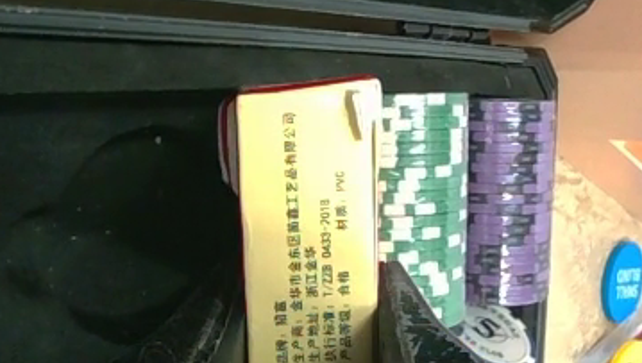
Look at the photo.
(1) So how far away from us is point <372, 349> in this picture (cm)?
Solution: 9.8
(2) I want to know how far point <439, 177> is from the camera. Use cm.
Solution: 21.2
(3) How far is point <439, 177> away from point <315, 156> (cm)?
Solution: 10.7
(4) Order point <447, 72> and point <315, 156> by distance to the camera: which is closest?
Solution: point <315, 156>
(5) What's the distance from my viewpoint to point <65, 251> (cm)?
Solution: 17.8
(6) So how far away from us is point <542, 111> in this picture (cm)?
Solution: 24.7
(7) how far is point <50, 151> from point <65, 251> in real life
Use cm.
Solution: 2.7
